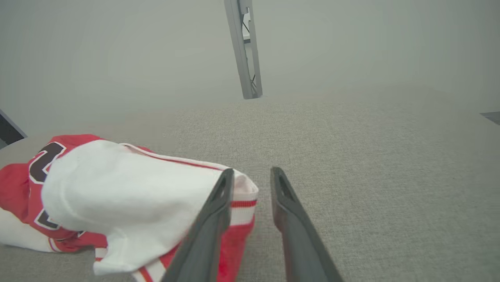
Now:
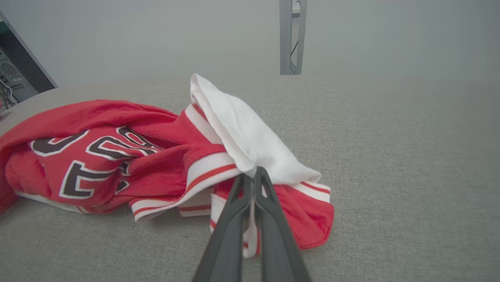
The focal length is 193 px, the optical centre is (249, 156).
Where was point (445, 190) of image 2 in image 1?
[370, 181]
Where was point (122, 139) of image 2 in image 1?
hidden
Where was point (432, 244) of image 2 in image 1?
[358, 230]
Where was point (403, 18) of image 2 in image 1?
[340, 34]
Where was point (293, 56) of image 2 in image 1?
[252, 79]
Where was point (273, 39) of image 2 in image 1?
[231, 66]
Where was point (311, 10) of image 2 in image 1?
[260, 38]
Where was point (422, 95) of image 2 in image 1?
[355, 101]
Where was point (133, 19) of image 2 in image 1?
[97, 64]
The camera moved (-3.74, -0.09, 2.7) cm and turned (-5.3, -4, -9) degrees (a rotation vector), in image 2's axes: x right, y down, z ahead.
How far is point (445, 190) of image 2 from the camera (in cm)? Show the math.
Match in image 1: (370, 181)
Lens distortion: too large to triangulate
Depth by eye ≈ 15.6 cm
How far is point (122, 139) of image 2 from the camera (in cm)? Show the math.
Match in image 1: hidden, so can't triangulate
Depth by eye ≈ 15.2 cm
